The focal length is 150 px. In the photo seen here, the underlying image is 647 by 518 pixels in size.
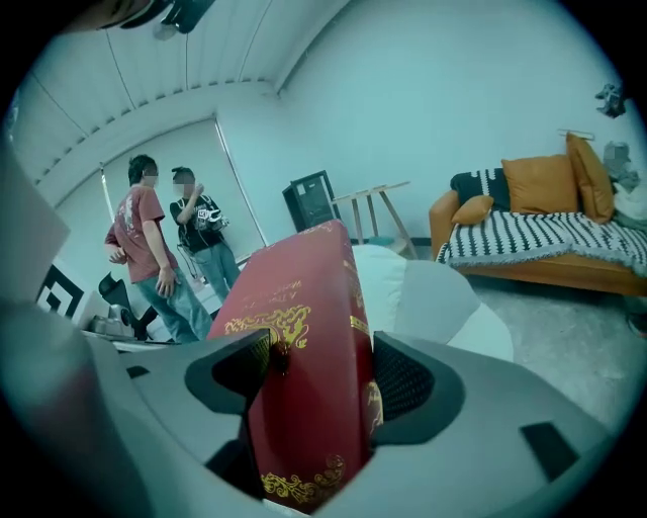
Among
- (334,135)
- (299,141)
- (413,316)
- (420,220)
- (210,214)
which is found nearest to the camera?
(413,316)

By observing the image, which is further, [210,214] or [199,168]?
[199,168]

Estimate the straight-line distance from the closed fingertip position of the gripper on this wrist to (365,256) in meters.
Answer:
0.47

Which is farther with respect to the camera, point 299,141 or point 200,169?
point 299,141

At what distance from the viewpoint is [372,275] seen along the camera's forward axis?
1.656 ft

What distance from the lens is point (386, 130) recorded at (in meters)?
1.16

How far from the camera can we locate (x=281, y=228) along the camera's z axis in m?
2.08

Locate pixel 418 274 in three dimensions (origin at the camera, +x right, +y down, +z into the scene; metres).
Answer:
(0.320, 0.059, 0.456)

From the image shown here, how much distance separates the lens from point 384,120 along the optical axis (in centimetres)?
111.8

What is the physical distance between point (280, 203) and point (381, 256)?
1853 millimetres

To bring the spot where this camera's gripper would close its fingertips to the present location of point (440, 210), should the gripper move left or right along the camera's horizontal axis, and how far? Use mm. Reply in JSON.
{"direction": "right", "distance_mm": 643}

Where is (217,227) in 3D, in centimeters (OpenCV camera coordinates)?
(-96.4, -27.6, 125.1)

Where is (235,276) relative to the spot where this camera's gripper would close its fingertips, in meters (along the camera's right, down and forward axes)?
(-0.899, 0.156, 1.365)

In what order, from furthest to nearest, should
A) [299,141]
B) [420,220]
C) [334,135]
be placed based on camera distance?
1. [299,141]
2. [334,135]
3. [420,220]

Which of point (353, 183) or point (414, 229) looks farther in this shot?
point (353, 183)

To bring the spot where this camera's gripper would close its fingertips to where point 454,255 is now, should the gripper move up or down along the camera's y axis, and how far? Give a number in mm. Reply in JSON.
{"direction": "up", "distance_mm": 60}

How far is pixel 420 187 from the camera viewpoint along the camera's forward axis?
4.017 feet

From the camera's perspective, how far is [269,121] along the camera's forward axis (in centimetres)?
176.0

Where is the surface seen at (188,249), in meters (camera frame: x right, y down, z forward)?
(-1.271, -0.071, 1.190)

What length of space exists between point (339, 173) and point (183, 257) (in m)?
2.31

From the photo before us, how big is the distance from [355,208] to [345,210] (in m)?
1.12

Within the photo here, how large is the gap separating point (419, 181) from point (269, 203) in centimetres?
178.2

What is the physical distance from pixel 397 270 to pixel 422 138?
132.0 cm

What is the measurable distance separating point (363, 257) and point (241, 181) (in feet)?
6.44

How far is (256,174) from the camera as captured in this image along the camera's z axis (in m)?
1.81

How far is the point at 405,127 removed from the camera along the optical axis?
1.02 m

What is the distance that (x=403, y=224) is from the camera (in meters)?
1.55
